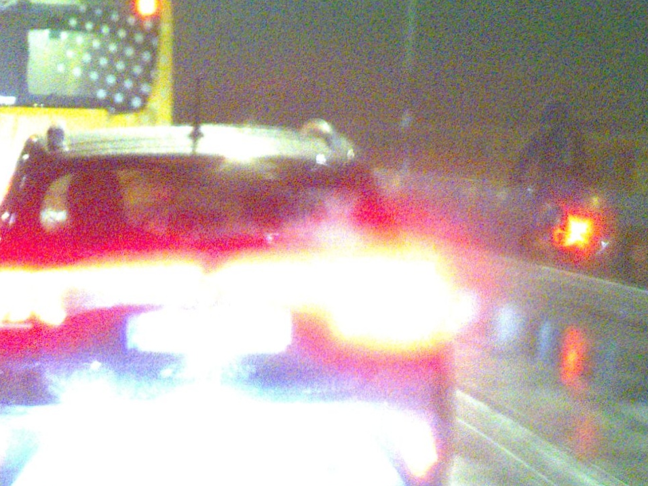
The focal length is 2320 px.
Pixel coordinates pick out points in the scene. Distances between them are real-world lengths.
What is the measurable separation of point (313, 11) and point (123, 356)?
1188 mm

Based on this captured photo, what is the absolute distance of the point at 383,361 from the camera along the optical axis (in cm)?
710

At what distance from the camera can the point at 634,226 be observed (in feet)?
67.8

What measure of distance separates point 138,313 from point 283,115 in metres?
0.76

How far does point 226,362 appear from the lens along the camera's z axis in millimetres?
7043

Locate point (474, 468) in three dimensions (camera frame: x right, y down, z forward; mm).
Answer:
(461, 684, 7169)

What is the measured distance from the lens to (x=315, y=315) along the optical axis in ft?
23.4

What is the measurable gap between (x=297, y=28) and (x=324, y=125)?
16.0 inches

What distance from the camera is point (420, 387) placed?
7.16 meters

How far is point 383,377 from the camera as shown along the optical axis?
7099 millimetres

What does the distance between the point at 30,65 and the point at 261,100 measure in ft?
52.3

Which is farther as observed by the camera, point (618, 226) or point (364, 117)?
point (618, 226)

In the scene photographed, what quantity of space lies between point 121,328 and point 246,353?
0.39m

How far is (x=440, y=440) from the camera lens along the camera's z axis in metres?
7.14

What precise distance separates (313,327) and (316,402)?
0.23 m

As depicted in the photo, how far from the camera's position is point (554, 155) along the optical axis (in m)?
21.2

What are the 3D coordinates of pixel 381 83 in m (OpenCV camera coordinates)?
(0.18, -0.49, 7.18)

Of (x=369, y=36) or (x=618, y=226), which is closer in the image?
(x=369, y=36)

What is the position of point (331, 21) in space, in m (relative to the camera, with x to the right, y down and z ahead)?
(0.02, -0.66, 6.98)

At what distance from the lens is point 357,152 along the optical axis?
737cm
